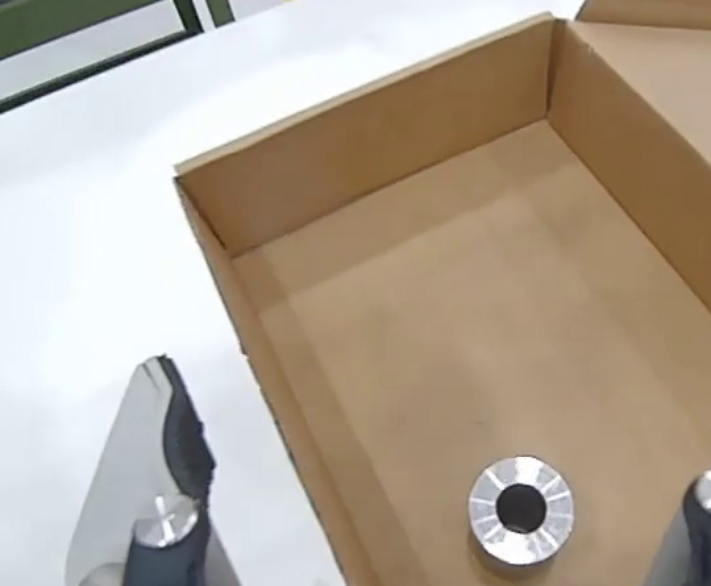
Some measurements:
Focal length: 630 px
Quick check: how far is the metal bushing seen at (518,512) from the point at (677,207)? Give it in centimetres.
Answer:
approximately 17 cm
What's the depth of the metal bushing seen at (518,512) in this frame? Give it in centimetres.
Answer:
approximately 22 cm
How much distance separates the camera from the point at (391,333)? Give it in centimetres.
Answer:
approximately 32 cm
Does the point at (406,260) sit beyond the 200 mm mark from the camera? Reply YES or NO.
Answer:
YES
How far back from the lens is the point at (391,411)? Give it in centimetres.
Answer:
approximately 29 cm
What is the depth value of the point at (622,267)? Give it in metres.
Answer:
approximately 0.31 m
